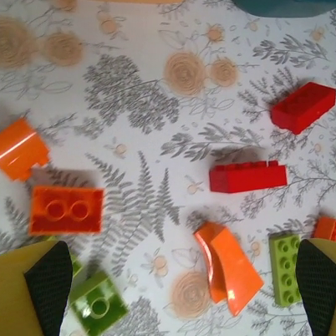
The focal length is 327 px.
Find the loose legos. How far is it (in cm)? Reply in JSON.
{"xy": [249, 176], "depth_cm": 27.8}
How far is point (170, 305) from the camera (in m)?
0.27
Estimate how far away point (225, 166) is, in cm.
27.9
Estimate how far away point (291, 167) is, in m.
0.34
